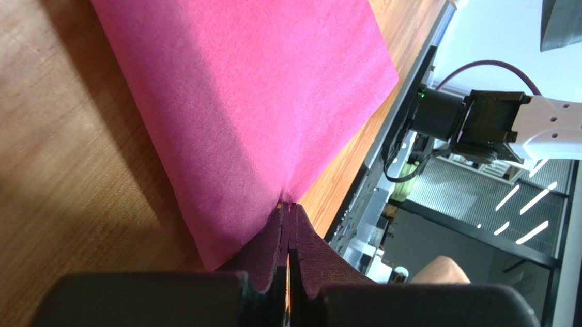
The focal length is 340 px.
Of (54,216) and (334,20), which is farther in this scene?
(334,20)

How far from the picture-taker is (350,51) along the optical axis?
0.139 m

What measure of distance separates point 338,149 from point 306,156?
0.072ft

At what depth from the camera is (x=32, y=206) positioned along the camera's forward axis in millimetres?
54

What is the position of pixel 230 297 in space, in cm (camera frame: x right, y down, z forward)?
(-0.6, 1.3, 3.2)

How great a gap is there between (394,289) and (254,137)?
0.073m

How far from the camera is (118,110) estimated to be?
0.204 feet

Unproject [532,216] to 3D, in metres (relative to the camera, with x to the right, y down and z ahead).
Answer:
(2.882, 0.637, 3.974)

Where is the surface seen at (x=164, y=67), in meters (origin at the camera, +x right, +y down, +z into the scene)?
(-0.024, -0.018, 0.064)

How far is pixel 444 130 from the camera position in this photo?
445mm

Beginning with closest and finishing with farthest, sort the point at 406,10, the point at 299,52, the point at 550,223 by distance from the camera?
1. the point at 299,52
2. the point at 406,10
3. the point at 550,223

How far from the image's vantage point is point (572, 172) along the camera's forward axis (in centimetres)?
412.2

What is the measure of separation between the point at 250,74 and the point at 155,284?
6.7 centimetres

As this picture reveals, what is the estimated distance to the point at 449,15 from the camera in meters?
0.558

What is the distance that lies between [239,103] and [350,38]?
0.069 m

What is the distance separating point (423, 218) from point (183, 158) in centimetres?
449.7

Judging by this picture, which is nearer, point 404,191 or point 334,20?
point 334,20

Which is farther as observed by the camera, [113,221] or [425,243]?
[425,243]

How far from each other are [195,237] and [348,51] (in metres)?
0.094

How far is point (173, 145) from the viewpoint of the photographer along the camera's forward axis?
74 mm

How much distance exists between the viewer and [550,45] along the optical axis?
353 millimetres

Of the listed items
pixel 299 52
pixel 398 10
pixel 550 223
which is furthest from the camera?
pixel 550 223

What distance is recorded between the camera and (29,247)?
56 millimetres
